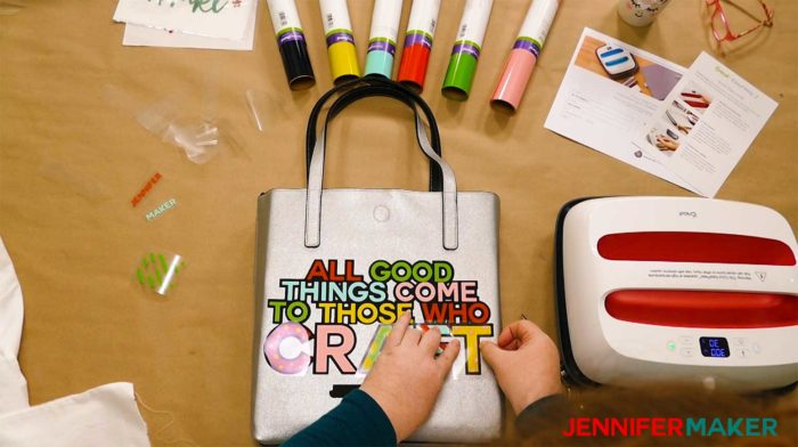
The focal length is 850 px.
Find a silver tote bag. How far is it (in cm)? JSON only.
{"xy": [373, 284], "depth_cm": 116.7}
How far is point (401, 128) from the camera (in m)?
1.328
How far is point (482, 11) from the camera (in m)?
1.345
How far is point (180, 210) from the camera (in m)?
1.275
